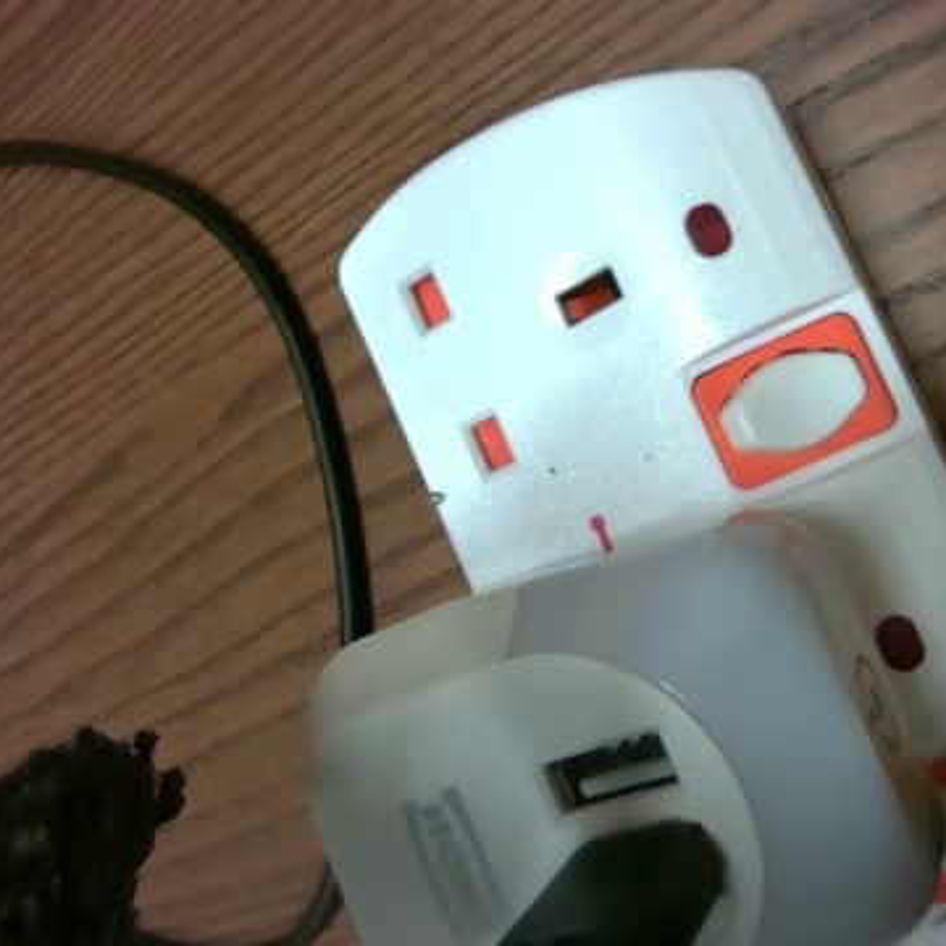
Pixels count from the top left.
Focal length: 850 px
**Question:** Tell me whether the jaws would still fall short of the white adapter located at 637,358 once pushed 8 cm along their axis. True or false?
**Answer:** false

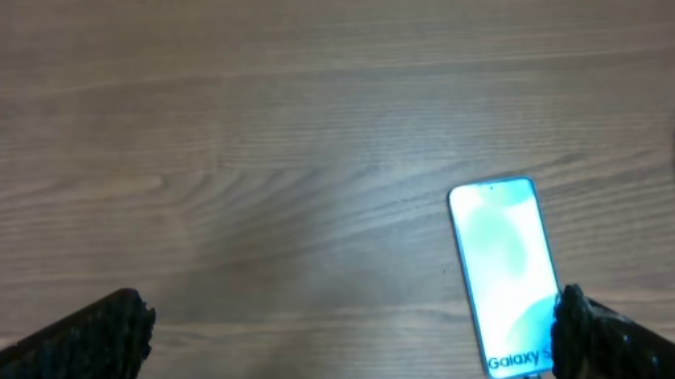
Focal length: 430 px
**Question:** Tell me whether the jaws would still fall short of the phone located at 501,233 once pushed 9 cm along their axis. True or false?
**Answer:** true

